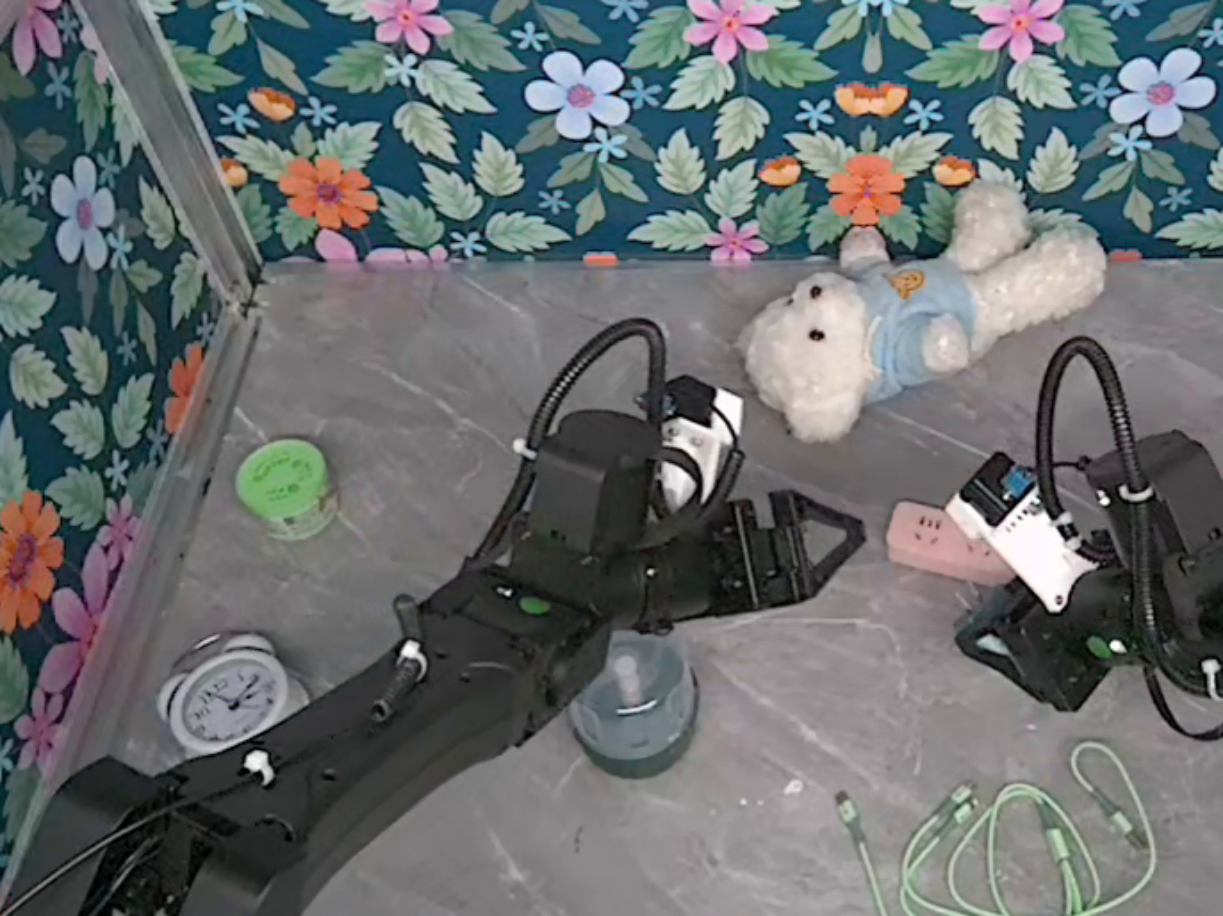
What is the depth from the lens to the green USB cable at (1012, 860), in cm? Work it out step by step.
Edge pixels: (864, 889), (1160, 831)
Actual size ≈ 20.0 cm
Apparent size = √((1160 − 864)² + (889 − 831)²) = 302 px
Focal length ≈ 1310 px
Depth = focal length × actual size / apparent size = 1310 × 20.0 / 302 = 86.8 cm
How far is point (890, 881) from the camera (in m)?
0.869
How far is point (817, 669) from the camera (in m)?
0.973
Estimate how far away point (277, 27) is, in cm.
105.8
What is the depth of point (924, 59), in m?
1.094
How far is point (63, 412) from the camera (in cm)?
100.5
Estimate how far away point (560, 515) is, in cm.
67.5
